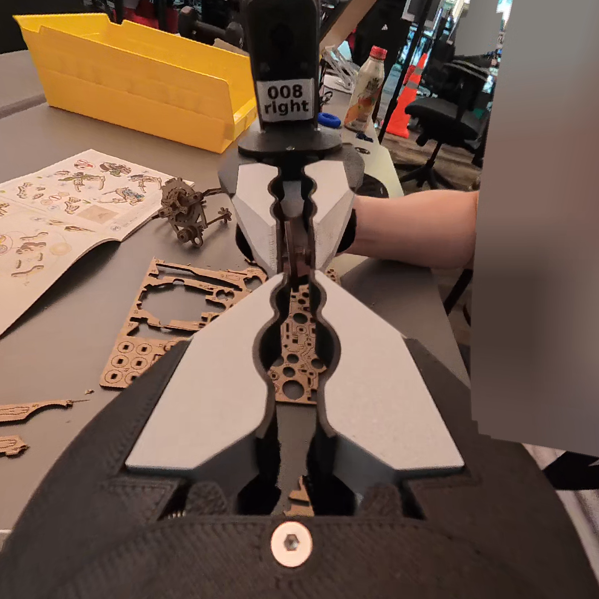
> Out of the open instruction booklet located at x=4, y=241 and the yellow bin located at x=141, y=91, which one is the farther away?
The more distant is the yellow bin.
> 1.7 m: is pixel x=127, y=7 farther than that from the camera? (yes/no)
Yes
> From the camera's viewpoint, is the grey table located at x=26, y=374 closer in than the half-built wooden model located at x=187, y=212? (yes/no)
Yes
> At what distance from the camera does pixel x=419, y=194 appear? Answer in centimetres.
Its depth is about 38.7 cm.
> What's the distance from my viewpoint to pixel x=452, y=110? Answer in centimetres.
I'd estimate 208.4 cm.
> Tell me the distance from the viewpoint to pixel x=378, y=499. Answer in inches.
The camera is 2.3 in from pixel x=378, y=499.
